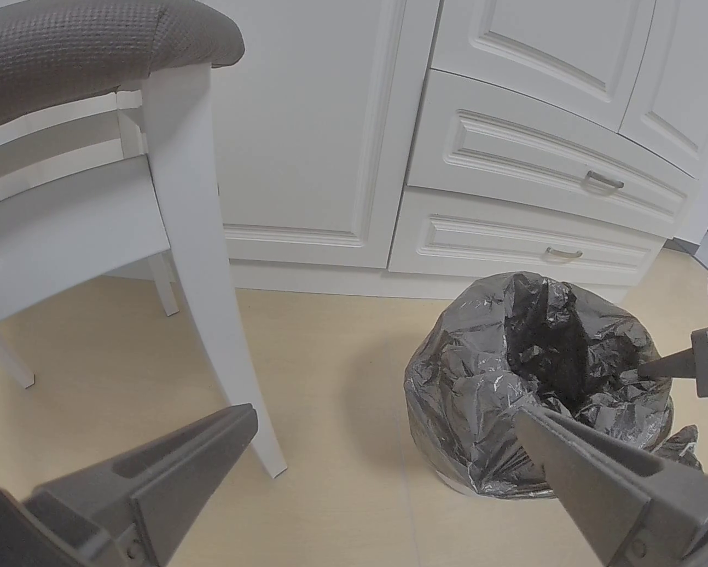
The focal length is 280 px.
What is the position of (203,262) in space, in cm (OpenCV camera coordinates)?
(-7.4, -1.0, 13.2)

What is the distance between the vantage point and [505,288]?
0.889 feet

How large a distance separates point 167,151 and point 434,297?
60.1 cm

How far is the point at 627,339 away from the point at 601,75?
44.3cm

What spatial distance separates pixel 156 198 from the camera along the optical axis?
99mm

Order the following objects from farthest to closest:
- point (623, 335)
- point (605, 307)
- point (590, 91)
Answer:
point (590, 91)
point (605, 307)
point (623, 335)

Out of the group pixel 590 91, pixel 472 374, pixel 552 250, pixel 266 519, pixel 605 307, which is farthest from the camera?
pixel 552 250

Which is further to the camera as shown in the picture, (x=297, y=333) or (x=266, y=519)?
(x=297, y=333)

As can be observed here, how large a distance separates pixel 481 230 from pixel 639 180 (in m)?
0.39

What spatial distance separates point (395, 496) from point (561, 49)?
70.3cm

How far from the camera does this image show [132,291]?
0.55 metres

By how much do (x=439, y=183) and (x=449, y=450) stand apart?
15.28 inches

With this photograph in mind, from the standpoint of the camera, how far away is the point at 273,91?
13.86 inches

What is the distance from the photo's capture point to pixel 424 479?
1.126ft

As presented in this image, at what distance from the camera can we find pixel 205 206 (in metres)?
0.11

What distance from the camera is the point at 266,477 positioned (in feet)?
1.08

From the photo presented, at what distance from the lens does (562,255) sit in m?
0.54

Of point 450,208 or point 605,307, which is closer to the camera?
point 605,307

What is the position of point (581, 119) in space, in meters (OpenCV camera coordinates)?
(0.383, -0.280, 0.346)

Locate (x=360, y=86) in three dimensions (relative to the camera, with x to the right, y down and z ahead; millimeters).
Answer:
(4, -278, 350)

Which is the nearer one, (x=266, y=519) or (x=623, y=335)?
(x=623, y=335)

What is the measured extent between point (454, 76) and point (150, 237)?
41.9cm

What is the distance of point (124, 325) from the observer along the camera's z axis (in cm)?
48.2
